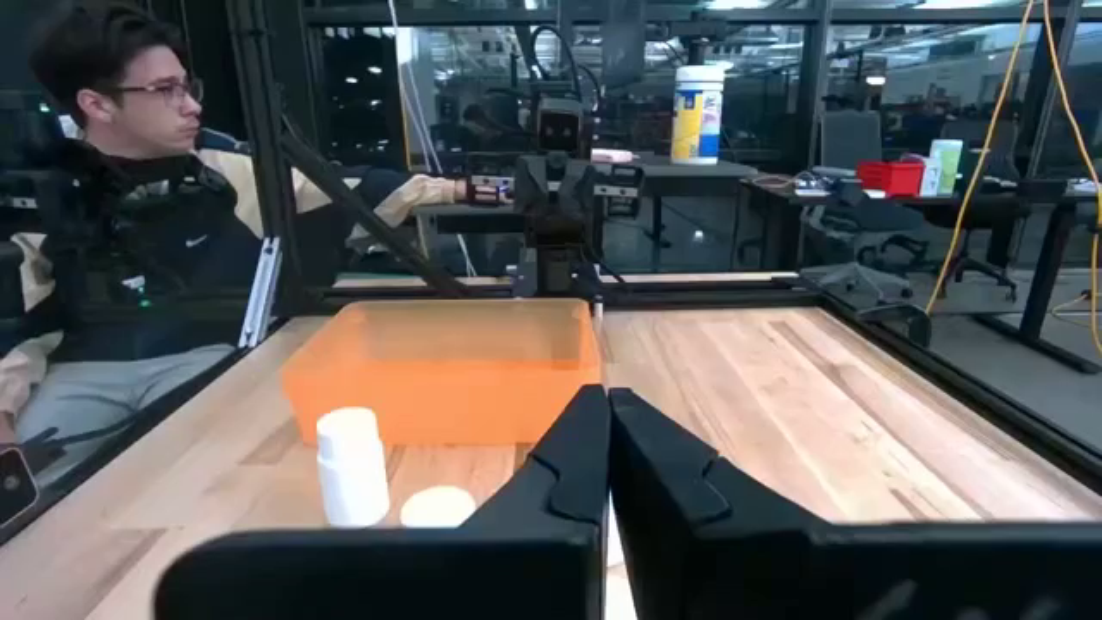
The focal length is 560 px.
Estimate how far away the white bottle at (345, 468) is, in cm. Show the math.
Physical span ≈ 4.0 cm
Edges: (318, 471), (385, 464)
Apparent span = √((385 - 318)² + (471 - 464)²) = 67 px
Distance from the camera = focal length × physical span / apparent span = 560 × 4.0 / 67 = 33.4 cm
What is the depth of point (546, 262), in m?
0.746
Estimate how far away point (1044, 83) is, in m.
3.311
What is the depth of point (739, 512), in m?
0.060
